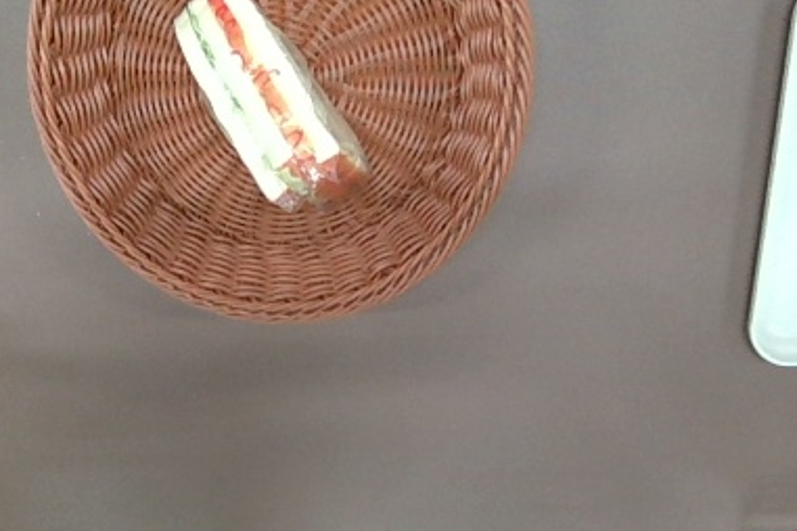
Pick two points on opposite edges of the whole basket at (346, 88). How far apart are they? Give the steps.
True size ~ 29.1 cm
Edges: (32, 88), (530, 88)
Size in pixels = 530 - 32 = 498 px
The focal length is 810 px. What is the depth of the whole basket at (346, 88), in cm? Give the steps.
Distance = focal length * true size / size in pixels = 810 * 29.1 / 498 = 47.3 cm
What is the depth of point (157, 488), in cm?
65.2
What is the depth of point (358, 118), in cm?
51.5
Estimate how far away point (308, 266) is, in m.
0.544
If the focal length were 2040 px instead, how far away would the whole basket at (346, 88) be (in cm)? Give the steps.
Distance = focal length * true size / size in pixels = 2040 * 29.1 / 498 = 119.2 cm
